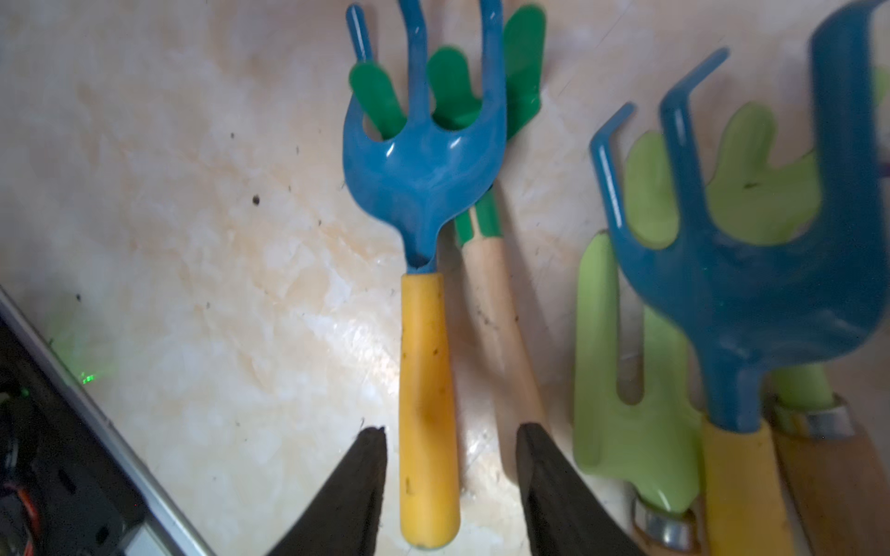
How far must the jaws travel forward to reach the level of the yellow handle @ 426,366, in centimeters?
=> 3 centimeters
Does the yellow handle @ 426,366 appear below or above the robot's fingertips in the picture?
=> above
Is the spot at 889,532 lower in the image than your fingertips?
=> yes
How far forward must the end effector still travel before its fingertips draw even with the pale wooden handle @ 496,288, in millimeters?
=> 46 millimeters
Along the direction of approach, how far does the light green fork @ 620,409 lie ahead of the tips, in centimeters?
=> 3 centimeters
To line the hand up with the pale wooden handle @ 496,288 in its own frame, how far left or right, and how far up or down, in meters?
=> right 0.02 meters, up 0.03 meters
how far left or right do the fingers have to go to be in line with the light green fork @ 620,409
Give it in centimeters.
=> right 7 centimeters
